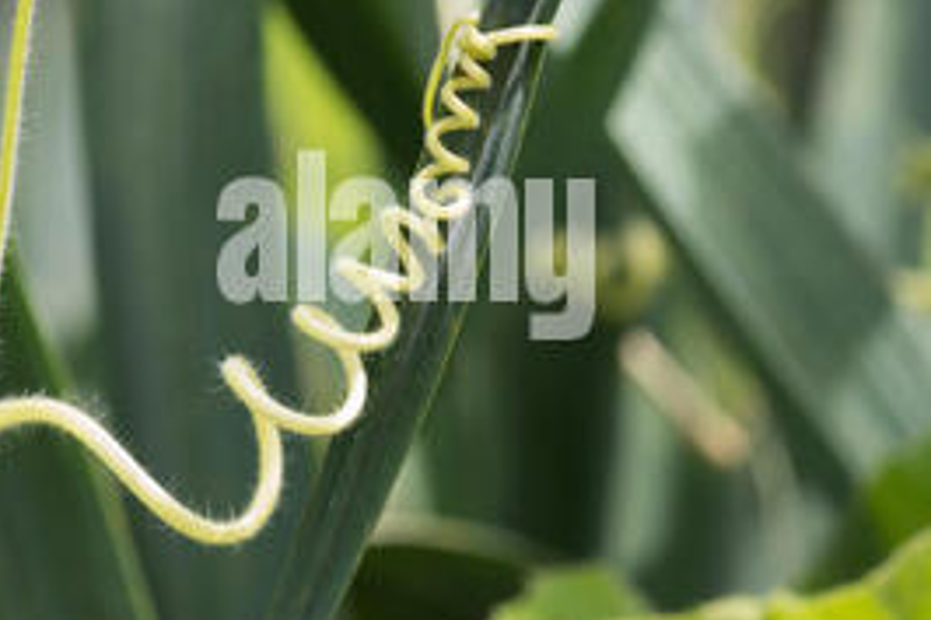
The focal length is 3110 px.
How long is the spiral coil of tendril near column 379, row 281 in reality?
5.5 cm end to end.

